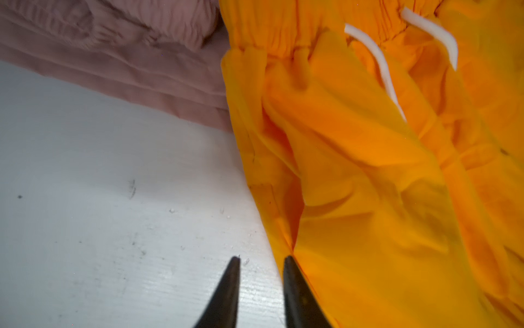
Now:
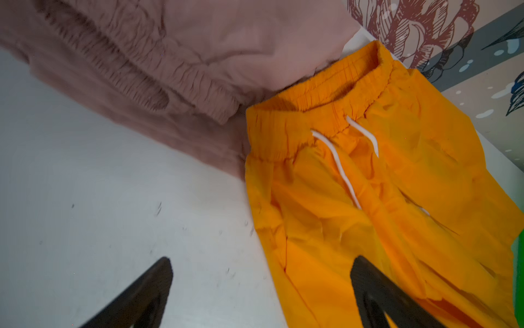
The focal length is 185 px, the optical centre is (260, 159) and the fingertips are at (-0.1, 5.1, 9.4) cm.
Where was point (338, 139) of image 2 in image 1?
[386, 50]
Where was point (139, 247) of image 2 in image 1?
[118, 241]
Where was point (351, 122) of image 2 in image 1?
[411, 18]
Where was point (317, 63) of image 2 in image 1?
out of view
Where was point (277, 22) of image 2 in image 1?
out of view
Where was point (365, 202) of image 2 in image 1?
[429, 148]
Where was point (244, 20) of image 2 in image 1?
out of view
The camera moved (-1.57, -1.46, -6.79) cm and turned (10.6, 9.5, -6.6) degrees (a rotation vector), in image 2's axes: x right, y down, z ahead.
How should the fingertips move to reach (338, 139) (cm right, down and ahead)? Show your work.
In image 1: (386, 50)
Lens distortion: small, but non-square pixels can throw off triangulation
Depth by eye ~ 24.5 cm
Right of the camera ~ 10.3 cm
Down from the camera ~ -2.5 cm
Offset = (right, down, depth) - fingertips = (10.3, -2.5, 24.5) - (-0.1, 5.1, 9.4) = (10.4, -7.6, 15.1) cm
Between the fingers? no
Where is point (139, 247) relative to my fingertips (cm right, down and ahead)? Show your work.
In image 1: (118, 241)
Lens distortion: small
Without the rotation = (118, 241) rotated by (-10.6, -9.5, 6.6) degrees = (26, 281)
Shift in x = 26 - 139 = -113 px
Pixels from centre = 26 - 260 = -234 px
Depth = (focal length * move right - pixels from centre * move ahead) / shift = (185 * (-1.57) - (-234) * (-6.79)) / (-113) = (-290.45 - 1588.86) / (-113) = -1879.31 / (-113) = 16.6 cm
Right of the camera ~ -11.0 cm
Down from the camera ~ 7.4 cm
Offset = (right, down, depth) - fingertips = (-11.0, 7.4, 16.6) - (-0.1, 5.1, 9.4) = (-10.9, 2.3, 7.2) cm
Between the fingers? no
